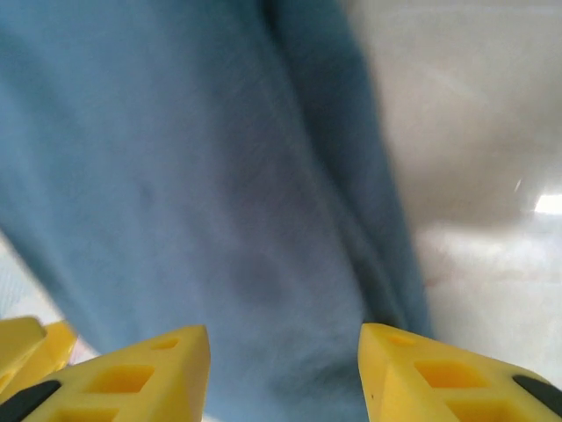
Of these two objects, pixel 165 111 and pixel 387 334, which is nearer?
pixel 387 334

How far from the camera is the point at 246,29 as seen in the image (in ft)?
0.28

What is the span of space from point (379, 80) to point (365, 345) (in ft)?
0.22

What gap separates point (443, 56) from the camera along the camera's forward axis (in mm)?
77

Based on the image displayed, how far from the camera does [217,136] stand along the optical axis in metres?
0.10

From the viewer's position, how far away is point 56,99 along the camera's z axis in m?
0.13

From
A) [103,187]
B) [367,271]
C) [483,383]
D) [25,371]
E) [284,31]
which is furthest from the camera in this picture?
[25,371]

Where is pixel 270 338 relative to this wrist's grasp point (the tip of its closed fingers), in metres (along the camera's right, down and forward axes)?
(-0.004, 0.012, 0.037)

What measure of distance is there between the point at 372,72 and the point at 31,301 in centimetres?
45.8

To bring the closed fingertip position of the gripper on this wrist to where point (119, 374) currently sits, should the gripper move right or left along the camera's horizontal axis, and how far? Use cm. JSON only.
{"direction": "left", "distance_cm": 3.4}

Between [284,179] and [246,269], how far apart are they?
0.127 feet

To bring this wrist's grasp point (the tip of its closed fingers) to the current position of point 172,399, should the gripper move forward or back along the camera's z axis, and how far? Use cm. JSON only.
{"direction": "back", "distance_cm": 2.8}

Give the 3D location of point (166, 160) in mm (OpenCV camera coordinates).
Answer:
(-38, -18, 119)

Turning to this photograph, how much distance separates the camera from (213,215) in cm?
11.9

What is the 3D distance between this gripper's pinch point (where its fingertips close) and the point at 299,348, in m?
0.04

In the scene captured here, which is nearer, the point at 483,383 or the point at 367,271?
the point at 483,383

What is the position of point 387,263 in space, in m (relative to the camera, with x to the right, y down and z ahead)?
(0.035, 0.016, 0.109)

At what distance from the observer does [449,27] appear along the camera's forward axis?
7.3 cm

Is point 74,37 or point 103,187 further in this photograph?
point 103,187

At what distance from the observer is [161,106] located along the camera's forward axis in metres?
0.11

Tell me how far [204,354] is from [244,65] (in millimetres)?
75

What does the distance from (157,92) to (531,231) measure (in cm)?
11.3

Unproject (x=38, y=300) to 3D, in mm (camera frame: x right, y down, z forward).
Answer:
(-261, 96, 373)

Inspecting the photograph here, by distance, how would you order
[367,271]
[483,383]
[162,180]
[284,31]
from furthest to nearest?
[162,180] → [367,271] → [284,31] → [483,383]

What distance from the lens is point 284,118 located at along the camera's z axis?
9.4 centimetres

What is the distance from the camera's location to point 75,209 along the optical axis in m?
0.16

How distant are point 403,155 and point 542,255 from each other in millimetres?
45
